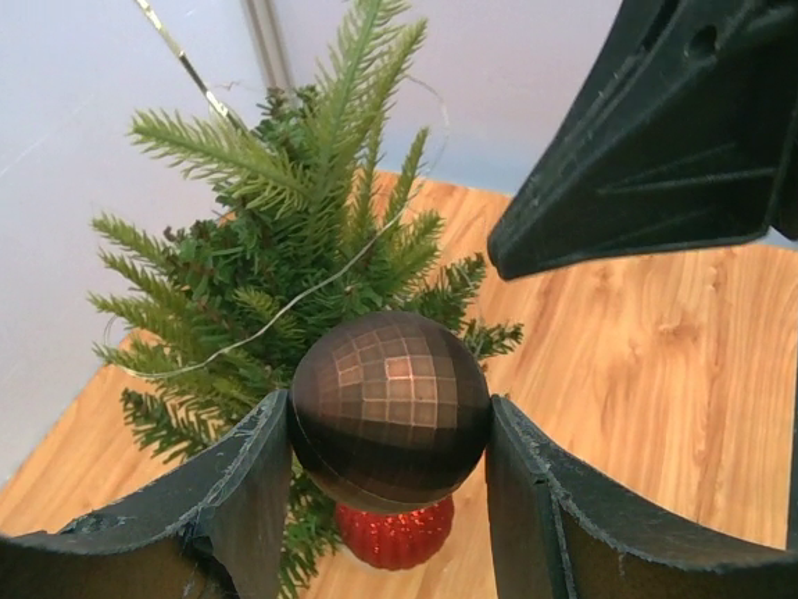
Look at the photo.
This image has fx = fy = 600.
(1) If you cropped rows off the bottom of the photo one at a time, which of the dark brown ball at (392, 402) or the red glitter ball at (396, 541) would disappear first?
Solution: the red glitter ball
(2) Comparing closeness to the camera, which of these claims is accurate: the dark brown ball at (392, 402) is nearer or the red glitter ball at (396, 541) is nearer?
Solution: the dark brown ball is nearer
